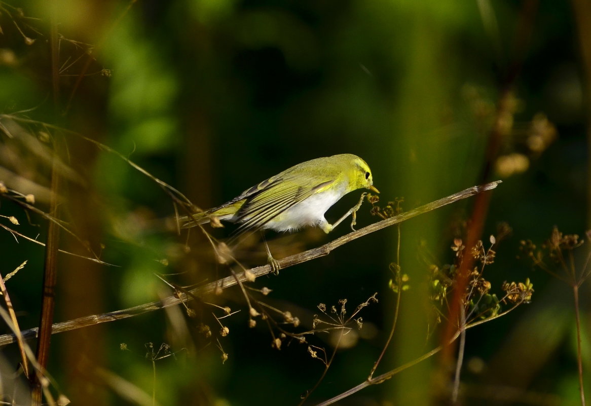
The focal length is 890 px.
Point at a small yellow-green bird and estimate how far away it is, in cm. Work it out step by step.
Location: (294, 198)
Endpoints: (184, 226), (370, 173)
Size in pixels = sqrt((370 - 184)**2 + (226 - 173)**2) = 193 px
Real size ~ 11.2 cm
Distance from the camera = focal length * real size / size in pixels = 890 * 11.2 / 193 = 51.6 cm
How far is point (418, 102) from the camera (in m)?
0.246
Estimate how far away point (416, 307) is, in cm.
24.7
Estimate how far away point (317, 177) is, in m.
0.518
